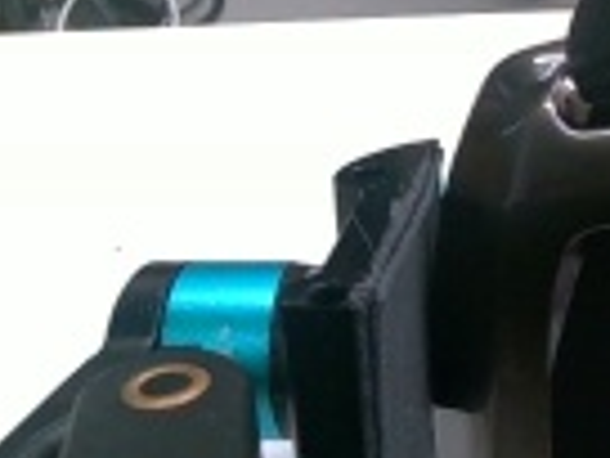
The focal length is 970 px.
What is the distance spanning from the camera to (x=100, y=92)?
0.281 meters

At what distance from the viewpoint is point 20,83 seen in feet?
0.930

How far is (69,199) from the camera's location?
252mm

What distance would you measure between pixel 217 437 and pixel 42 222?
187mm

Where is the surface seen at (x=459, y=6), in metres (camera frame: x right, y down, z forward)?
(0.203, -0.293, 1.270)

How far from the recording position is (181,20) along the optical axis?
4.107 ft

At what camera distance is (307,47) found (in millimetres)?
295

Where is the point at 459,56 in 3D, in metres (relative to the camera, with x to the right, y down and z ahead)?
(0.047, -0.052, 0.292)

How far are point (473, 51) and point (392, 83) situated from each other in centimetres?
3.0

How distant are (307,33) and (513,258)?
220 millimetres

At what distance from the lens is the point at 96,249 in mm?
242

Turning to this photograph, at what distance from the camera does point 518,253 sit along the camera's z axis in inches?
3.47

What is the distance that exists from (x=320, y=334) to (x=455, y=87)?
0.216 metres

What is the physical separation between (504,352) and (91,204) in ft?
0.575

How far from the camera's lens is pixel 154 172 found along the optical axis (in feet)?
0.844

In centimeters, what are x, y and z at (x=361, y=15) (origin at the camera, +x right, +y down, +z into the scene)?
(7.4, -27.3, 125.9)

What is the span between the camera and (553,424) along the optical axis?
90mm
